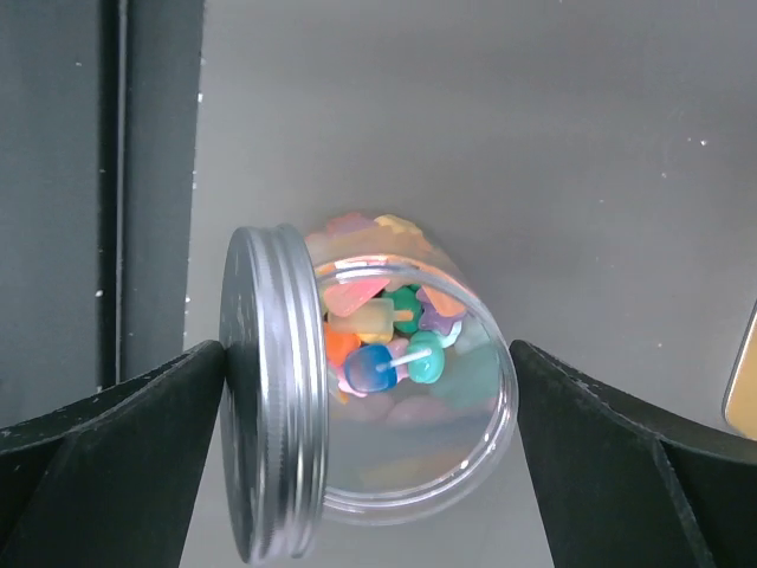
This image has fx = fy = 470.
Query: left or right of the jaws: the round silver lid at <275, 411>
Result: I'd say left.
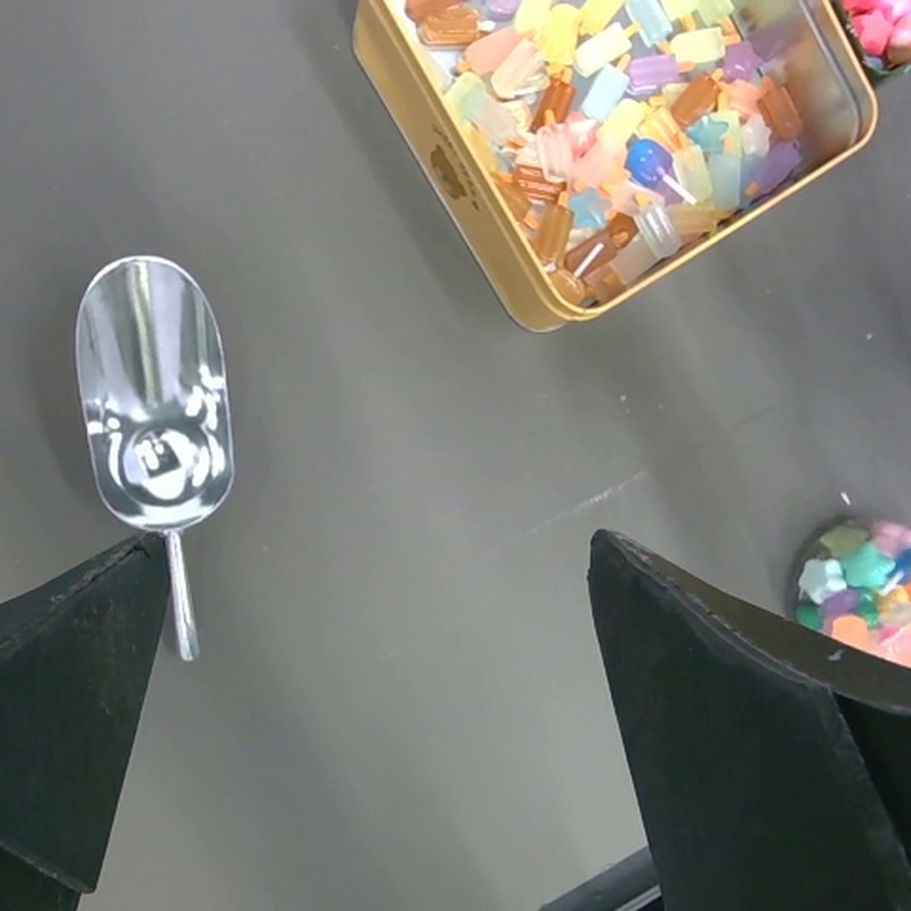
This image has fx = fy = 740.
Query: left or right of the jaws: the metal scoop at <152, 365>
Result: I'd say left.
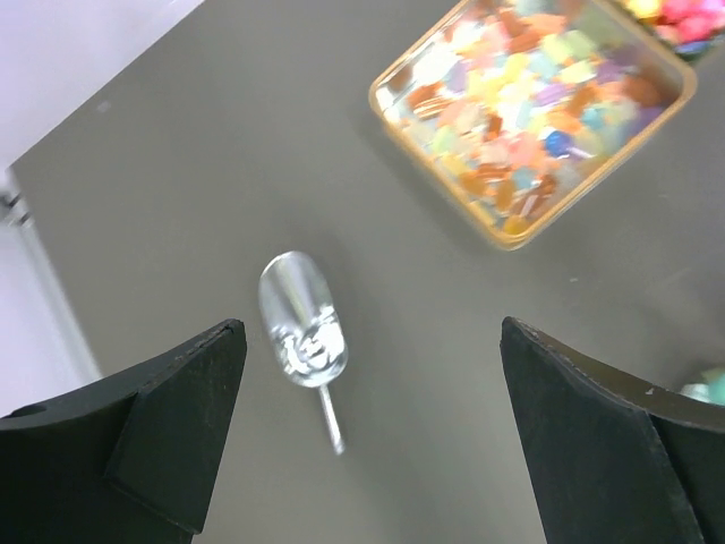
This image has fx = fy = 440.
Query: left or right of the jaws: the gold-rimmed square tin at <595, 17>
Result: I'd say right.
